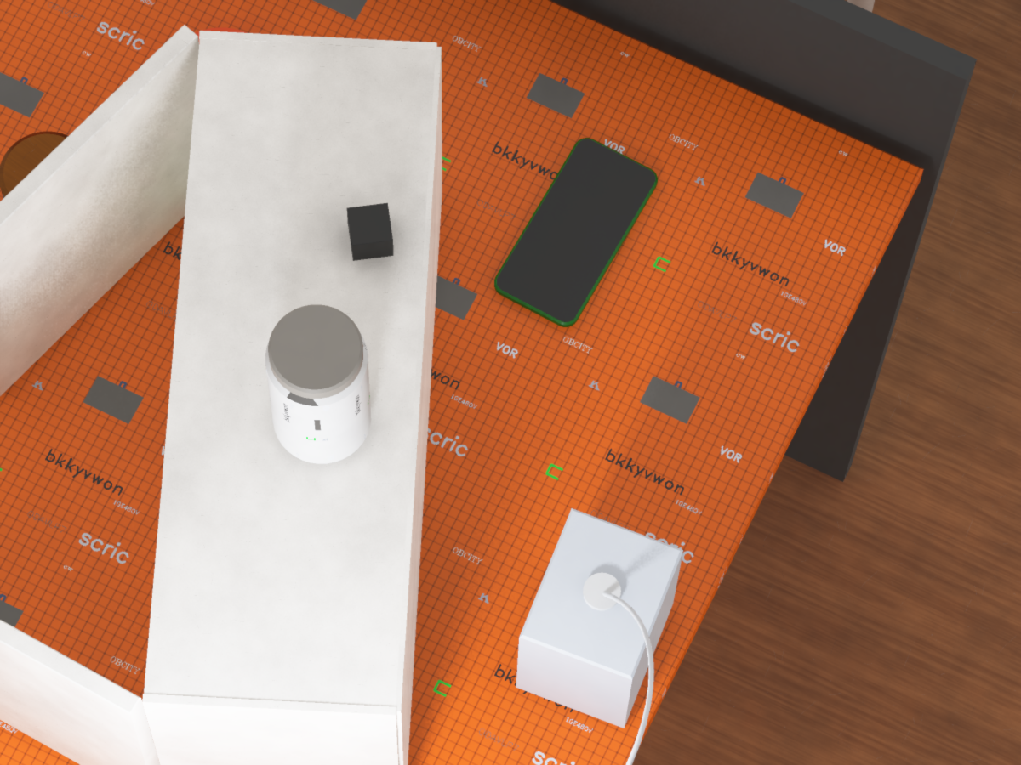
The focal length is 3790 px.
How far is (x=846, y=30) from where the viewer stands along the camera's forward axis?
2.98 meters

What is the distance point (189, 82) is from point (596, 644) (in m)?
0.53

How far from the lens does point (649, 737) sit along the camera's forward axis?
3.79 m

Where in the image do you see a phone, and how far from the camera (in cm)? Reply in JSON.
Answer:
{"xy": [575, 232], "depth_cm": 306.7}

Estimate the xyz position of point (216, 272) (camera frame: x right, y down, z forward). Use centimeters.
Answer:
(-21.4, -8.0, 275.8)

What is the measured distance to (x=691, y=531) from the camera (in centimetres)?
299.0

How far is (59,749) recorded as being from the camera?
2903 mm

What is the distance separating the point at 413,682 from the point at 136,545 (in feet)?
0.81

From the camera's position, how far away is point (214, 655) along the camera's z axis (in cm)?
265.9

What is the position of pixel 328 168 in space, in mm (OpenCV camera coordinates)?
(-134, -157, 2788)

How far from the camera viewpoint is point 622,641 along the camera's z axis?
2.81 m

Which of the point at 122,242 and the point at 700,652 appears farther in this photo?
the point at 700,652

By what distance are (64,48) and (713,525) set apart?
66.9cm

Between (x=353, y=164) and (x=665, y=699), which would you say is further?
(x=665, y=699)

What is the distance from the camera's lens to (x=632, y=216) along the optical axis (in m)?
3.07

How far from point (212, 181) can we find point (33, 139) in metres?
0.25

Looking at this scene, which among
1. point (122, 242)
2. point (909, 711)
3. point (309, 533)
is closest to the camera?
point (309, 533)

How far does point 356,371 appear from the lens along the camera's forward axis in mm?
2578
